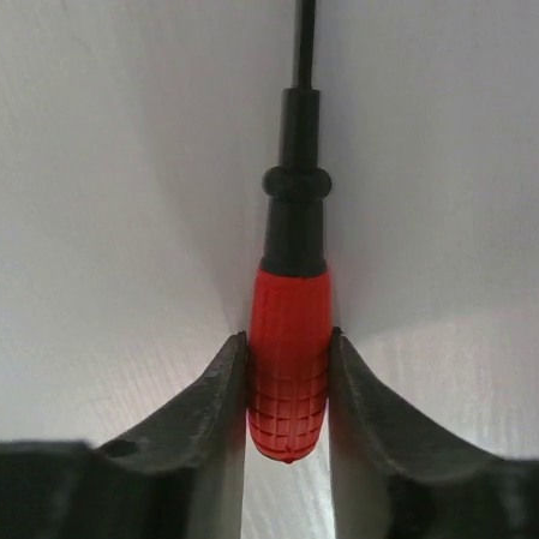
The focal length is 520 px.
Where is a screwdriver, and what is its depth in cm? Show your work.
Position in the image: (292, 317)
Edges: (287, 462), (294, 64)
Span in pixels = √((294 − 287)² + (462 − 64)²) = 398 px
True span ≈ 10.3 cm
Depth = focal length × true span / span in pixels = 520 × 10.3 / 398 = 13.5 cm
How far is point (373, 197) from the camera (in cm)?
13.8
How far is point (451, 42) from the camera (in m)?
0.121
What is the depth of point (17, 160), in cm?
14.1
